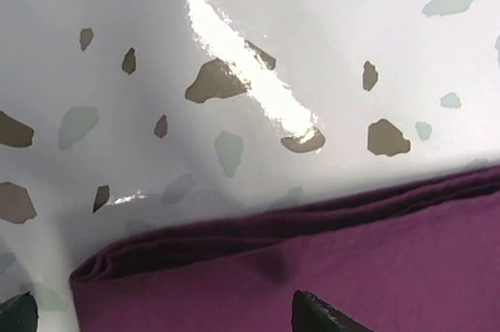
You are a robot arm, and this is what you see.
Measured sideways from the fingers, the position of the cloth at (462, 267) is 11.6 cm to the right.
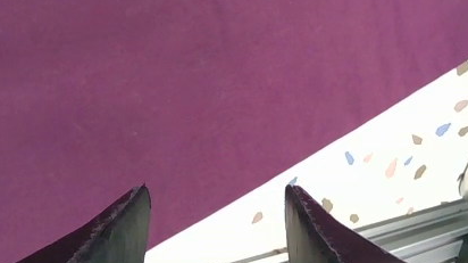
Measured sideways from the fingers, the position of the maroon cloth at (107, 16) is 5.6 cm to the left.
